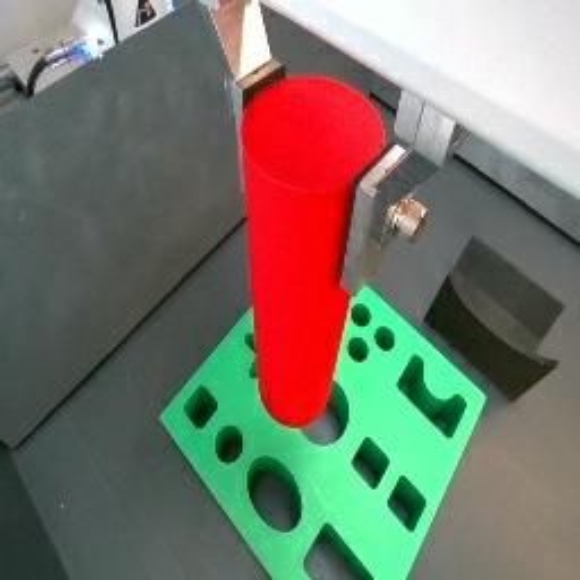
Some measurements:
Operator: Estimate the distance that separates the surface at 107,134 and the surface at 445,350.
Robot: 17.1 in
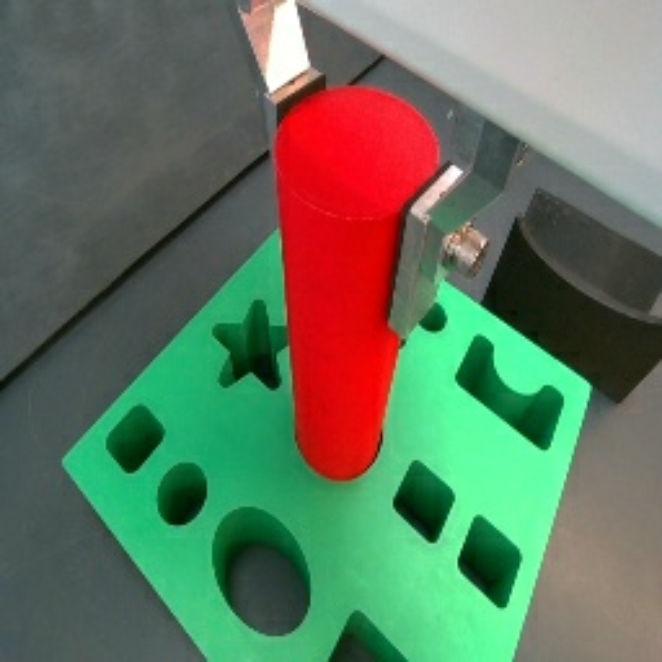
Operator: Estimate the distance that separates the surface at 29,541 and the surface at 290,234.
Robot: 9.6 in
